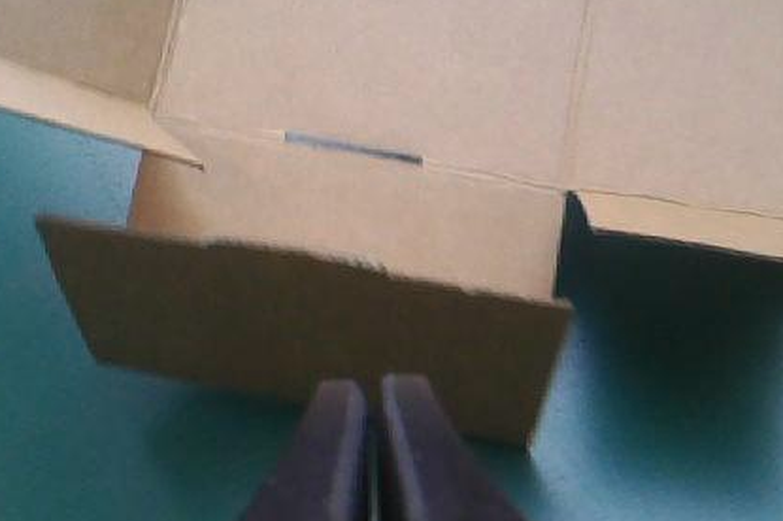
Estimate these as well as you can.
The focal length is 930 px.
The brown cardboard box seen at (382, 23) is located 11.6 in from the end effector's fingertips.
